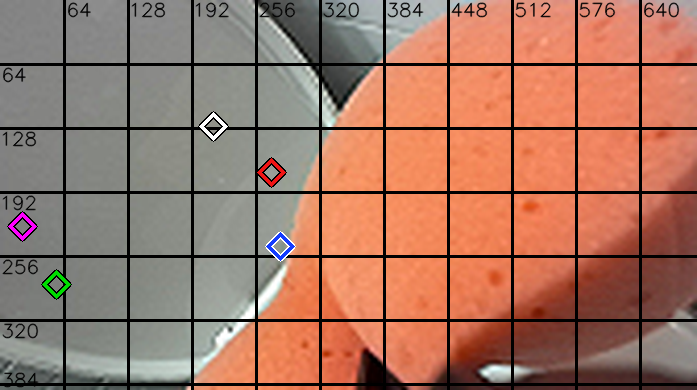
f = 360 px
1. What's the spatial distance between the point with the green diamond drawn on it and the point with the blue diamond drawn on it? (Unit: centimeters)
20.9 centimetres
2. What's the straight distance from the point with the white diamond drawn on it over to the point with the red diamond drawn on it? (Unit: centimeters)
7.4 centimetres
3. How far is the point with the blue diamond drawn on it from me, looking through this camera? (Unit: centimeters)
41.0 centimetres
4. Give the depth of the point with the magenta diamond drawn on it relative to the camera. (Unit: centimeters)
30.2 centimetres
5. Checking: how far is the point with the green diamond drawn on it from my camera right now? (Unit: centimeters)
32.7 centimetres
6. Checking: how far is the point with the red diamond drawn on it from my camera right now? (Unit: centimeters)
37.8 centimetres
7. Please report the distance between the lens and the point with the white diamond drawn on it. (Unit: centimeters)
33.7 centimetres
